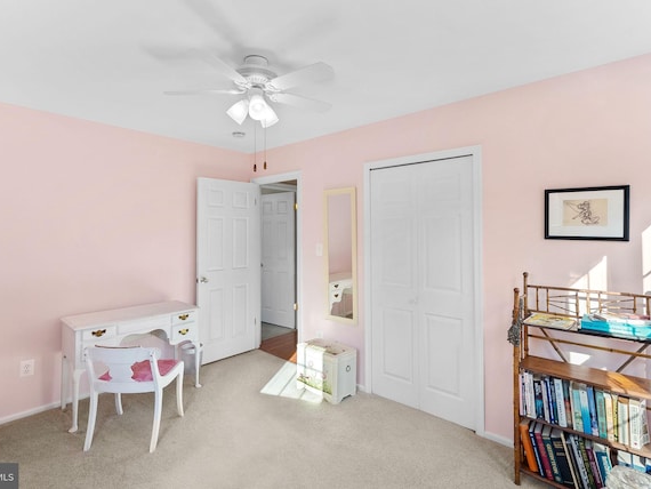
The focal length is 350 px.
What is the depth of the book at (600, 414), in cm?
181.4
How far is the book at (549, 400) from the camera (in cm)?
196.9
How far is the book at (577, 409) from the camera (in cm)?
188.0
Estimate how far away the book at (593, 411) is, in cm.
183.5
